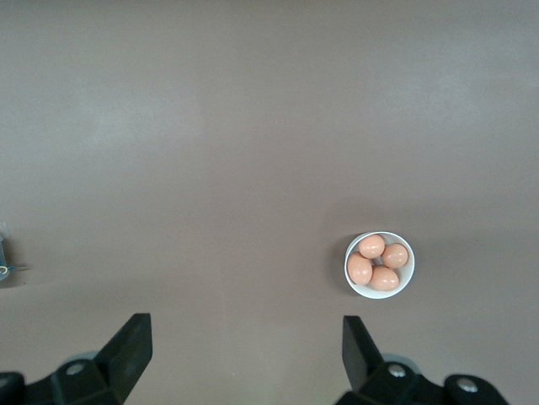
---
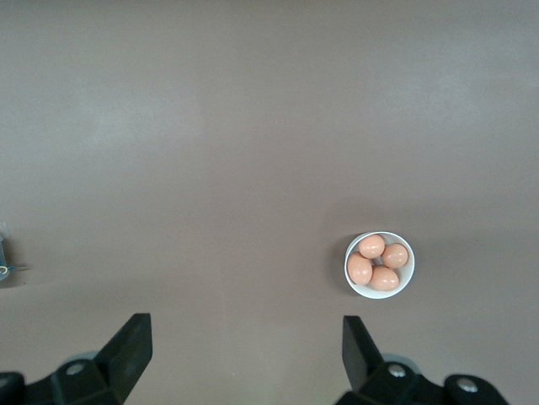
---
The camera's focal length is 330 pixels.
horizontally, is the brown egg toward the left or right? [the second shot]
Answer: right
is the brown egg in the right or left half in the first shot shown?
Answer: right
